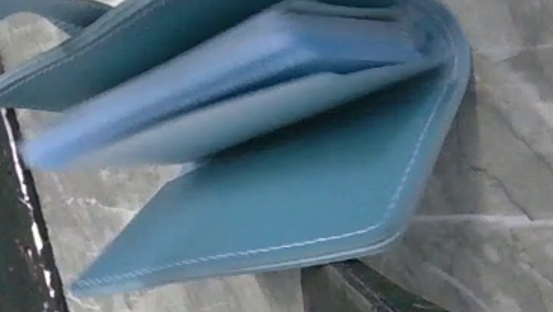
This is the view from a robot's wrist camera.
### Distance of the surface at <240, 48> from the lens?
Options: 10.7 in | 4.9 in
4.9 in

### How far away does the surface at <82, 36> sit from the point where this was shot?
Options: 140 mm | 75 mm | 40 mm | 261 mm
140 mm

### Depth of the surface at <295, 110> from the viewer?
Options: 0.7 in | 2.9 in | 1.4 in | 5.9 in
5.9 in

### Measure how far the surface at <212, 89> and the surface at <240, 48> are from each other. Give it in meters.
0.012 m

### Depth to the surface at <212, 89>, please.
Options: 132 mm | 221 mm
132 mm

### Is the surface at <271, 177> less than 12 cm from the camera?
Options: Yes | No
No

